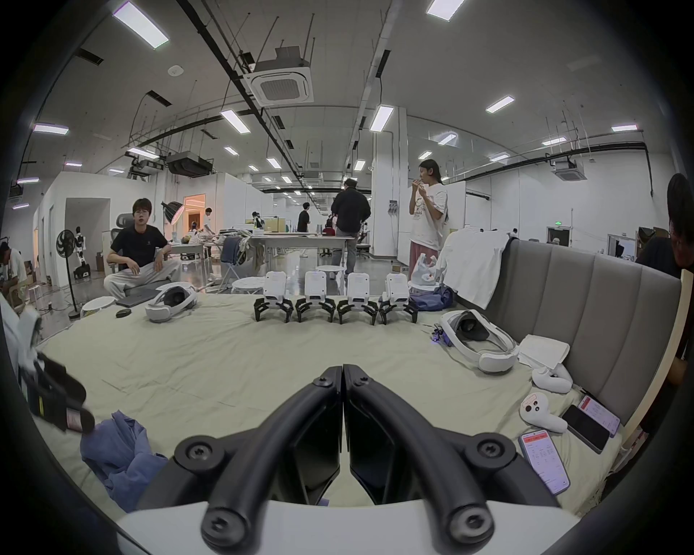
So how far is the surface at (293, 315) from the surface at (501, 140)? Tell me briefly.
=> It's about 30.5 ft.
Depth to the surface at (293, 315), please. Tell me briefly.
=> About 2.7 ft from the camera.
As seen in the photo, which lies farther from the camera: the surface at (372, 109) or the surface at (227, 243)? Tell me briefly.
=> It would be the surface at (372, 109).
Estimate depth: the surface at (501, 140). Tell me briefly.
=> Depth: 17.1 ft.
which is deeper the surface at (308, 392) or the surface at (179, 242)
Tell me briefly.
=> the surface at (179, 242)
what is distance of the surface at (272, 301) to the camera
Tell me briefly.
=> Depth: 2.6 ft.
